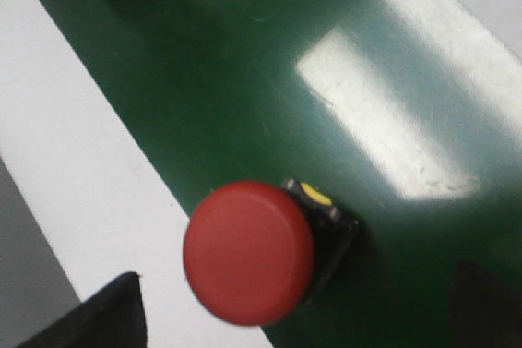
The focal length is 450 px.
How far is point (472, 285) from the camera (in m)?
0.101
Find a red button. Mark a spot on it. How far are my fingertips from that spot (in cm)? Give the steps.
Where the fingertips would meet: pixel (303, 302), depth ≈ 11.7 cm
Red button: pixel (249, 241), depth ≈ 11.8 cm
Ahead = object depth - fingertip depth = 11.8 - 11.7 = 0.1 cm
Right of the fingertips ≈ -1.4 cm
Down from the fingertips ≈ -1.5 cm
Straight-line distance = √(ahead² + right² + down²) = √(0.1² + (-1.4)² + (-1.5)²) = 2.1 cm
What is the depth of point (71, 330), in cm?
8.5
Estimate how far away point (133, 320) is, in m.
0.105
